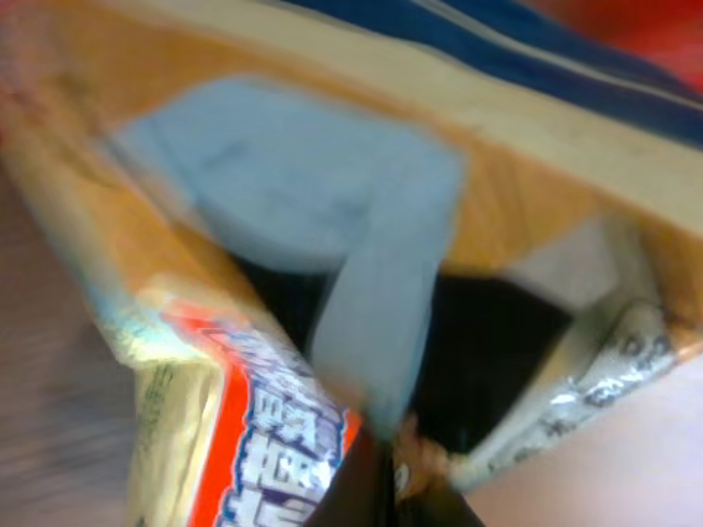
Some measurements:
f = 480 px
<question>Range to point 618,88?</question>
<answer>Roughly 11.9 cm.</answer>
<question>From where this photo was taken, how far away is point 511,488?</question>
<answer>It's 18.3 cm away.</answer>
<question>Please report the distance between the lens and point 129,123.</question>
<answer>Maybe 13.0 cm.</answer>
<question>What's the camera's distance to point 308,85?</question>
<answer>Estimated at 12.2 cm.</answer>
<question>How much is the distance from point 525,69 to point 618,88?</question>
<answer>The distance is about 2.6 cm.</answer>
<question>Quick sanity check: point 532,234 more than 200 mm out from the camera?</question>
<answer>No</answer>
